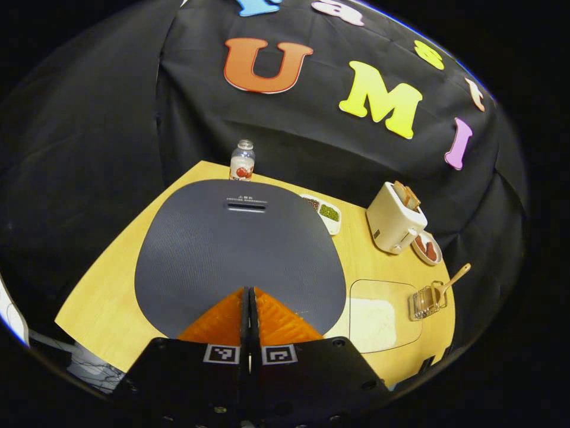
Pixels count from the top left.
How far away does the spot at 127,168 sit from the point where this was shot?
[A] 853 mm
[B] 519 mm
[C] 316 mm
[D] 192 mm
[B] 519 mm
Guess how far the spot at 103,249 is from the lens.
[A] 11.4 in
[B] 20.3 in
[B] 20.3 in
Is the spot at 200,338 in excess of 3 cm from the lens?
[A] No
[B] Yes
[B] Yes
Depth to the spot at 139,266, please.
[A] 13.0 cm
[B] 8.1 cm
[A] 13.0 cm
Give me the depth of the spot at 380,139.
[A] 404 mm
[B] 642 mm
[B] 642 mm
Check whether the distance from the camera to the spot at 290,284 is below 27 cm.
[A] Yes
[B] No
[A] Yes
